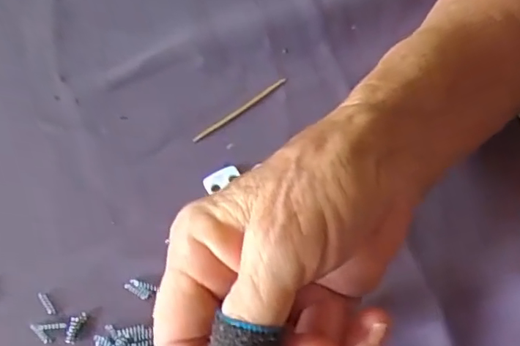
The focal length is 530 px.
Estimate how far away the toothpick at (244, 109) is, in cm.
28.2
